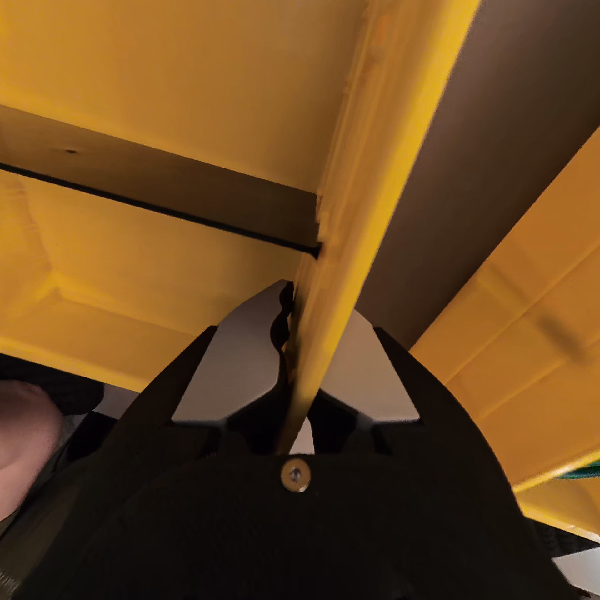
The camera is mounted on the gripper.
1. What distance is point (0, 170) from the camera at? (in inches)
It's roughly 5.8 in from the lens.
2. What distance is point (485, 535) from the camera at? (in inches)
Roughly 1.7 in.
3. what depth is point (258, 289) at
(in inches)
It's roughly 6.8 in from the lens.
4. What's the depth to point (395, 228)? (in inches)
Around 5.6 in.
5. Figure out whether point (546, 120) or point (220, 413) is nearer the camera.
That's point (220, 413).
